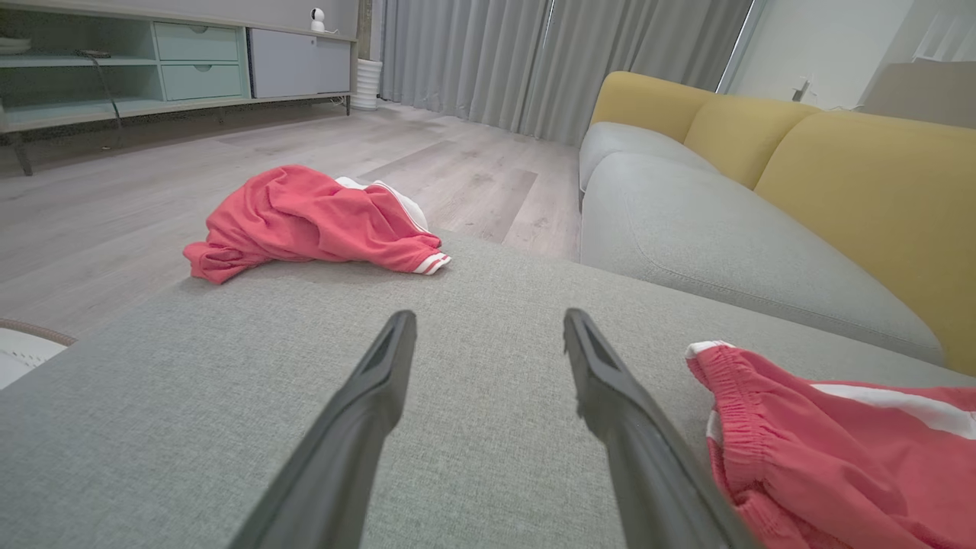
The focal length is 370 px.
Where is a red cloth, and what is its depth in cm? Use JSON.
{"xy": [845, 456], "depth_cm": 17.2}
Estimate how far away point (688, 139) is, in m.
2.345
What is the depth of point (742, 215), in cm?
84.7
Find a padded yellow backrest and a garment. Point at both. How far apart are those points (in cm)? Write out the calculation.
Padded yellow backrest: at (869, 176), depth ≈ 88.3 cm
Garment: at (300, 216), depth ≈ 32.0 cm
Gap across the image ≈ 113.6 cm
Depth gap = 88.3 − 32.0 = 56.3 cm
Distance = √(gap across the image² + depth gap²) = √(113.6² + 56.3²) = 126.8 cm
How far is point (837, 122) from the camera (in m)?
1.094
